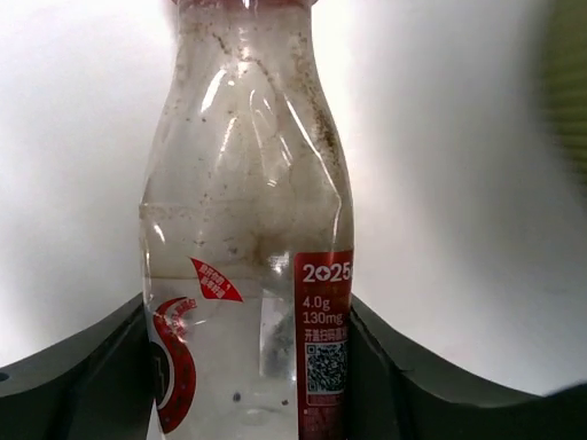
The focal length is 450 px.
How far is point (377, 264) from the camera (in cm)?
16.1
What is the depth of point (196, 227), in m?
0.10
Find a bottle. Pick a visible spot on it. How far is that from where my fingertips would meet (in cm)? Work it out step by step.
Where the fingertips would meet: pixel (251, 299), depth ~ 14.9 cm
Bottle: pixel (245, 205), depth ~ 10.3 cm
Ahead = object depth - fingertip depth = 10.3 - 14.9 = -4.6 cm
Right of the fingertips ~ 0.1 cm
Down from the fingertips ~ -2.7 cm
Distance = sqrt(ahead**2 + right**2 + down**2) = sqrt((-4.6)**2 + 0.1**2 + (-2.7)**2) = 5.3 cm
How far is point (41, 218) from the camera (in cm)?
15.0
